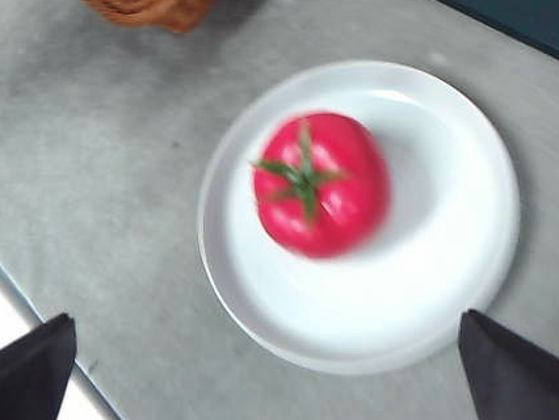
The plate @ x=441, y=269 lies to the gripper's right.
Looking down the gripper's axis, the fingertips are behind the plate by 18.3 cm.
